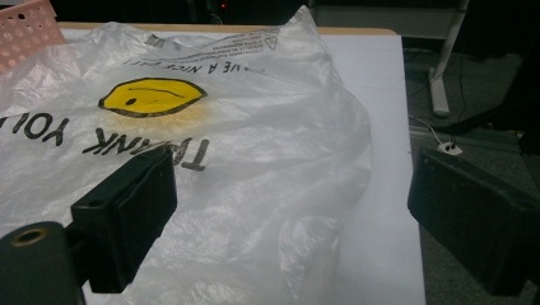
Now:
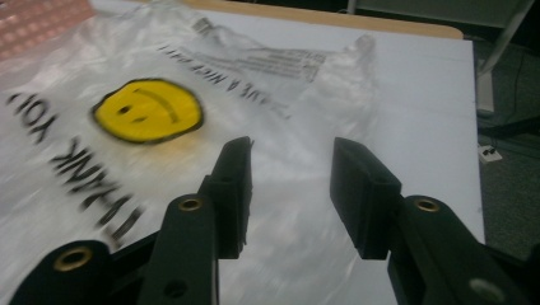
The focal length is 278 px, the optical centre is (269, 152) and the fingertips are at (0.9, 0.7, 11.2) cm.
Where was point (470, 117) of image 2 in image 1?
[401, 89]
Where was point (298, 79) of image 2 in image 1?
[263, 51]
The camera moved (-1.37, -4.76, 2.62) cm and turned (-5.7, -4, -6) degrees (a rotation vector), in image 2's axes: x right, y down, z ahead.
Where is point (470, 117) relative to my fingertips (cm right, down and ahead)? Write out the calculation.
Match in image 1: (401, 89)
Lens distortion: small
Corrected for the turn = (401, 89) rotated by (5.7, 4, 6) degrees = (437, 72)
Parallax in y = 72 - 117 = -45 px
Pixels from centre = 72 - 152 = -80 px
Depth = (focal length · move down - pixels from centre · move ahead) / parallax = (278 · (-4.76) - (-80) · 2.62) / (-45) = (-1323.28 - (-209.6)) / (-45) = -1113.68 / (-45) = 24.7 cm
Right of the camera ≈ 18.1 cm
Down from the camera ≈ -3.1 cm
Offset = (right, down, depth) - fingertips = (18.1, -3.1, 24.7) - (0.9, 0.7, 11.2) = (17.2, -3.8, 13.5) cm
Between the fingers? no
